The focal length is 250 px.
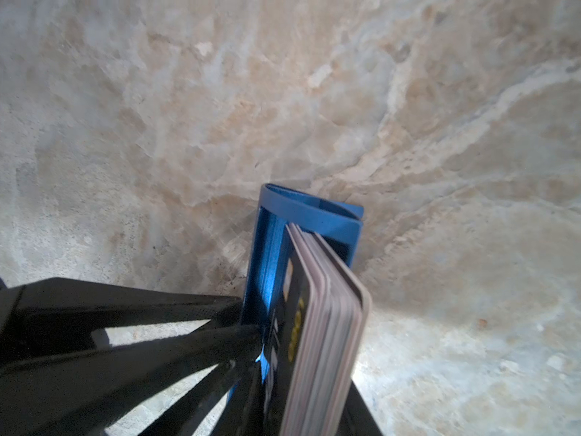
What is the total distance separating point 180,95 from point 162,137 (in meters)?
0.022

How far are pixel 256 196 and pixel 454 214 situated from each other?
86 mm

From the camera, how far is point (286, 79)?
4.33 inches

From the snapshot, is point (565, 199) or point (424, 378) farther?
point (424, 378)

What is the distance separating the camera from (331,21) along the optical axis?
0.103m

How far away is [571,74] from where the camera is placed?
0.086 meters

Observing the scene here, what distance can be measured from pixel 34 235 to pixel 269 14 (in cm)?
19.0

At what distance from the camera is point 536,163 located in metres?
0.091

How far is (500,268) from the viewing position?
9.7 cm

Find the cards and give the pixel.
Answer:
[324, 341]

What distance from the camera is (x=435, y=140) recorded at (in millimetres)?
98

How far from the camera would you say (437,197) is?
0.329 feet

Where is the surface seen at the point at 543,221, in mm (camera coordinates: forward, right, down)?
(92, 97, 1)

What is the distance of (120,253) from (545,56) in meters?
0.211

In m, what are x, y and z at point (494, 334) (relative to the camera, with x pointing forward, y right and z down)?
(0.100, 0.087, 0.047)

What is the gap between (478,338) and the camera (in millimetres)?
102
